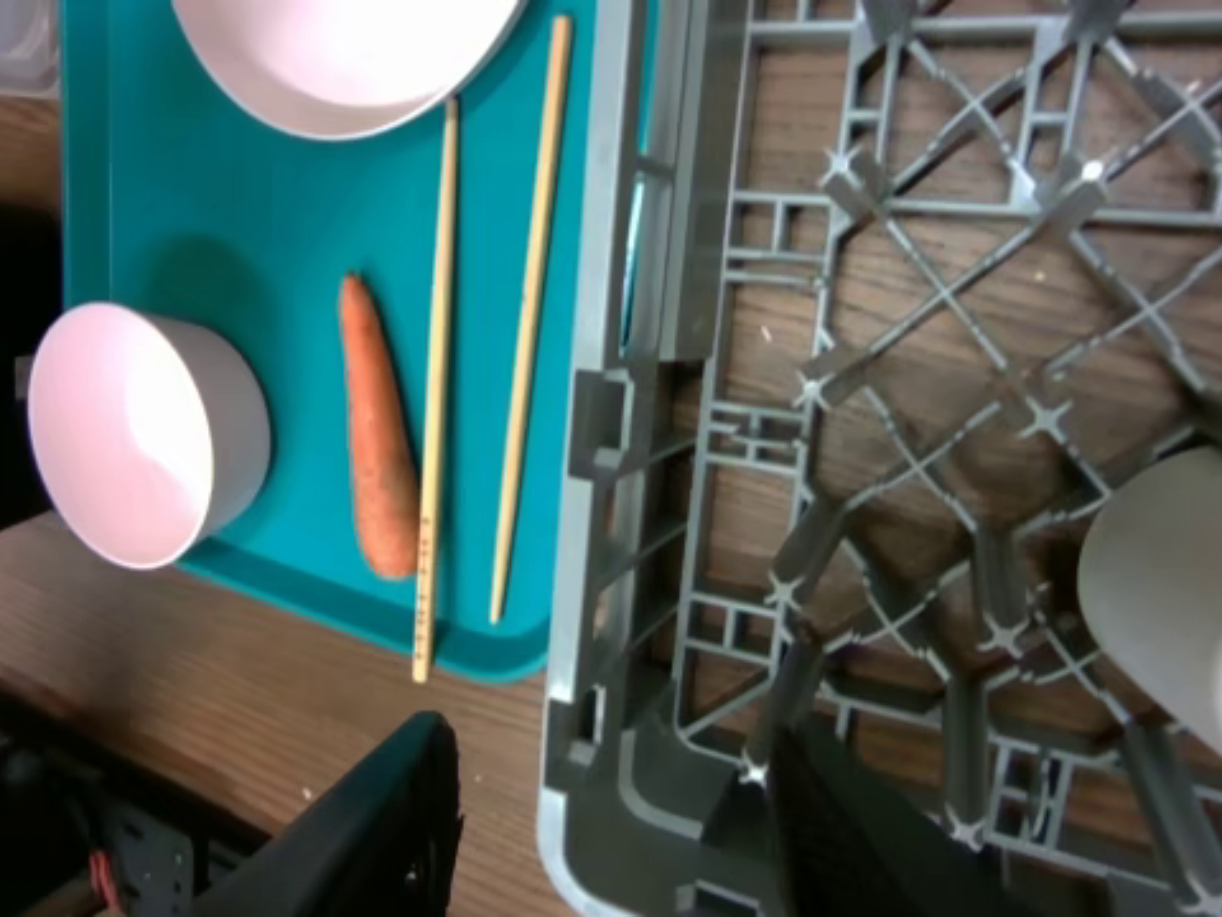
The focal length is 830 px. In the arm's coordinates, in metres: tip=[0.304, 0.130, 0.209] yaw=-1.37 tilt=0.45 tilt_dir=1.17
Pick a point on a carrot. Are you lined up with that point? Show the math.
Carrot: at (378, 436)
Spot straight below the gripper: (835, 455)
Error right in the picture ≈ -0.182 m
Error up in the picture ≈ -0.004 m
Picture right, in the arm's axes = (cos(yaw), sin(yaw)) = (cos(-1.37), sin(-1.37)) = (0.199, -0.980)
Picture up, in the arm's axes = (-sin(yaw), cos(yaw)) = (0.980, 0.199)
Move = error right * picture right + error up * picture up = -0.182 * (0.199, -0.980) + (-0.004) * (0.980, 0.199) = (-0.040, 0.178) m
New position = tip + move = (0.304, 0.130) + (-0.040, 0.178) = (0.264, 0.308) m
Length of the move = sqrt((-0.040)^2 + 0.178^2) = 0.182 m
Lined up (within 0.02 m)? 0.182 >= 0.02, so no
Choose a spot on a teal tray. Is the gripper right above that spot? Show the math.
Teal tray: at (225, 215)
Spot straight below the gripper: (835, 455)
Error right in the picture ≈ -0.281 m
Error up in the picture ≈ 0.091 m
Picture right, in the arm's axes = (cos(yaw), sin(yaw)) = (cos(-1.37), sin(-1.37)) = (0.199, -0.980)
Picture up, in the arm's axes = (-sin(yaw), cos(yaw)) = (0.980, 0.199)
Move = error right * picture right + error up * picture up = -0.281 * (0.199, -0.980) + 0.091 * (0.980, 0.199) = (0.033, 0.293) m
New position = tip + move = (0.304, 0.130) + (0.033, 0.293) = (0.337, 0.423) m
Length of the move = sqrt(0.033^2 + 0.293^2) = 0.295 m
Lined up (within 0.02 m)? 0.295 >= 0.02, so no
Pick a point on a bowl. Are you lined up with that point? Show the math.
Bowl: at (151, 436)
Spot straight below the gripper: (835, 455)
Error right in the picture ≈ -0.333 m
Error up in the picture ≈ -0.015 m, ignoring height (the point only appears above the landing spot because of the viewpoint)
Picture right, in the arm's axes = (cos(yaw), sin(yaw)) = (cos(-1.37), sin(-1.37)) = (0.199, -0.980)
Picture up, in the arm's axes = (-sin(yaw), cos(yaw)) = (0.980, 0.199)
Move = error right * picture right + error up * picture up = -0.333 * (0.199, -0.980) + (-0.015) * (0.980, 0.199) = (-0.081, 0.323) m
New position = tip + move = (0.304, 0.130) + (-0.081, 0.323) = (0.223, 0.453) m
Length of the move = sqrt((-0.081)^2 + 0.323^2) = 0.333 m
Lined up (within 0.02 m)? 0.333 >= 0.02, so no
